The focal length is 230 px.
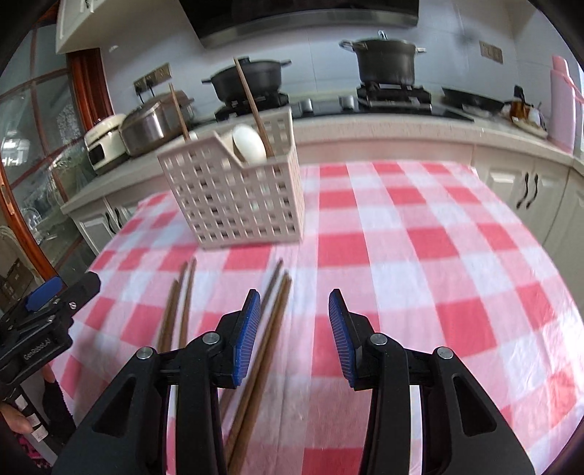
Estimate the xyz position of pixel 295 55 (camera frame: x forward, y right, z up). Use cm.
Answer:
(72.3, 0.9, 79.8)

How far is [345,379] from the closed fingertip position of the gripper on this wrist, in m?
0.077

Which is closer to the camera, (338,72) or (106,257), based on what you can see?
(106,257)

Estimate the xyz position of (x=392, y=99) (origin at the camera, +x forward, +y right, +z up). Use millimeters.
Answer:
(517, 289, 417)

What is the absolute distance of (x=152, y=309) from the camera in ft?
0.733

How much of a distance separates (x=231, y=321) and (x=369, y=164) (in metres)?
0.436

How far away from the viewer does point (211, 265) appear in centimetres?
26.8

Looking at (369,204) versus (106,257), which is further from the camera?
(106,257)

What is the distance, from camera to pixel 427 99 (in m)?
0.486

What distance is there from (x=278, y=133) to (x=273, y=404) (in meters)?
0.281

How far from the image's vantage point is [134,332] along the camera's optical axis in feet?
0.651

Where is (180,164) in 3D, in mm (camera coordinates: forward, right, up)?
(212, -122, 83)

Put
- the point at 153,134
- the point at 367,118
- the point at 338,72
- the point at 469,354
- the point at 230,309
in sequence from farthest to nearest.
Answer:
1. the point at 338,72
2. the point at 153,134
3. the point at 367,118
4. the point at 230,309
5. the point at 469,354

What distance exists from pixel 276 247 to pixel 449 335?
21.2cm

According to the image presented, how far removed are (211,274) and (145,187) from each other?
475 millimetres

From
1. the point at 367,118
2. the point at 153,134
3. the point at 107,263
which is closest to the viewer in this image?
the point at 107,263

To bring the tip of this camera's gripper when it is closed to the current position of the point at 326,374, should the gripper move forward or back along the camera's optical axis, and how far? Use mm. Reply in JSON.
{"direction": "forward", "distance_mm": 19}

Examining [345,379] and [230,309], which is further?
[230,309]

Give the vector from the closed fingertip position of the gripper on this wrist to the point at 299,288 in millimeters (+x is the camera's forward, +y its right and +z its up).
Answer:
(90, 5, -10)

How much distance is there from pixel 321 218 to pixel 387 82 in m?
0.529

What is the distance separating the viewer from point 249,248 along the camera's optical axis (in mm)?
282

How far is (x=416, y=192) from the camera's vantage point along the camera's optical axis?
324 millimetres

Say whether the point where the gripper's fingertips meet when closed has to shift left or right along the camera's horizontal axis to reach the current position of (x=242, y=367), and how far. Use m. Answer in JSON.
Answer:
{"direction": "left", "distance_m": 0.019}

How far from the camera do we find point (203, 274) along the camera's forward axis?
0.845 ft

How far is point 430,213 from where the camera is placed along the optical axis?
27.5cm

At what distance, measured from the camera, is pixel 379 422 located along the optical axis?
40 mm

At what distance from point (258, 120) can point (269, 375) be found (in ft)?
0.855
